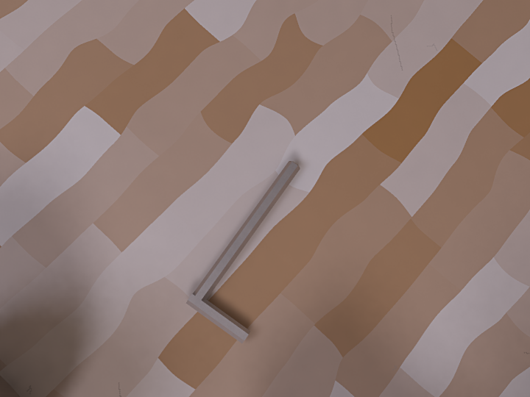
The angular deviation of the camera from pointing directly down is 13 deg.
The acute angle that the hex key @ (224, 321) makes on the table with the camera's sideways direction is 55 deg.
